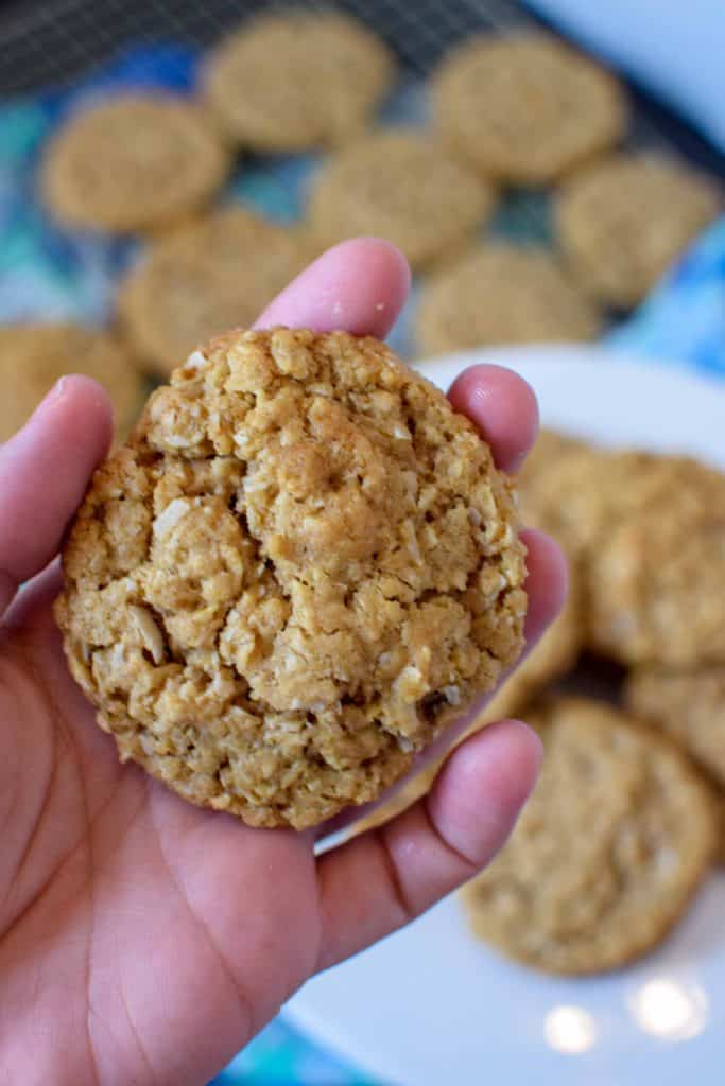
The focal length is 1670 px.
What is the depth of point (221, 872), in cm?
33.4
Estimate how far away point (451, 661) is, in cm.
32.5
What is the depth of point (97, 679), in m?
0.33
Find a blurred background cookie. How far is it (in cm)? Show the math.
Position in the image: (597, 846)
Edge pixels: (538, 967), (649, 733)
Apparent size = sqrt((649 - 538)^2 + (967 - 733)^2) = 259 px
Real size ≈ 6.8 cm
Distance = focal length * real size / apparent size = 1670 * 6.8 / 259 = 43.8 cm
